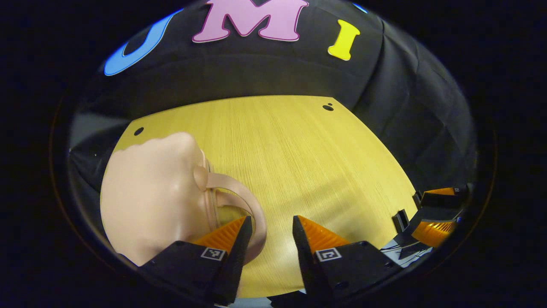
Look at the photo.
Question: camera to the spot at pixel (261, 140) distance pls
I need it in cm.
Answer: 37.4 centimeters

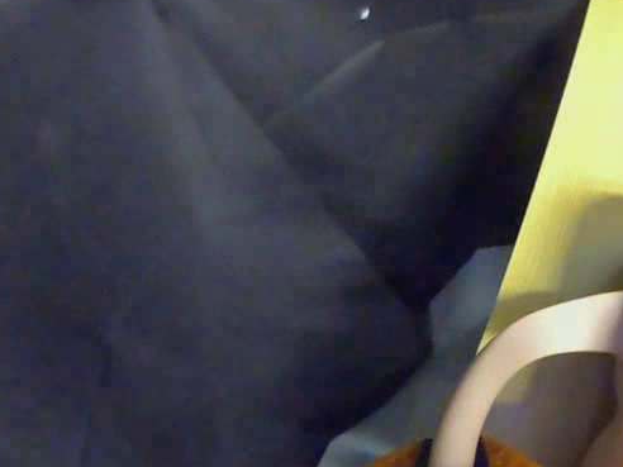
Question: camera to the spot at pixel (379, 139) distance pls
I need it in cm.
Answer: 42.9 centimeters

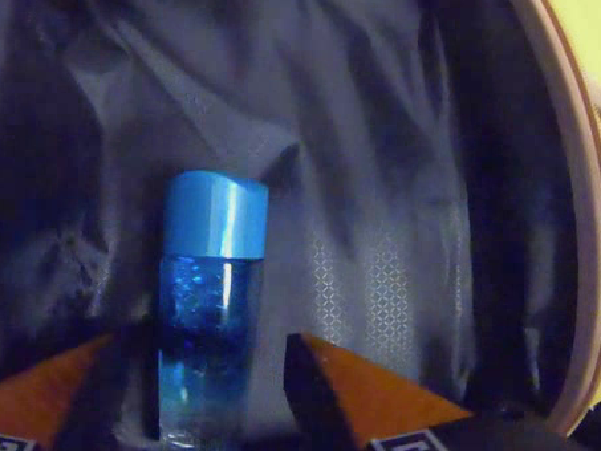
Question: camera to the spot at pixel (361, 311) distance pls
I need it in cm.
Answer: 18.7 centimeters

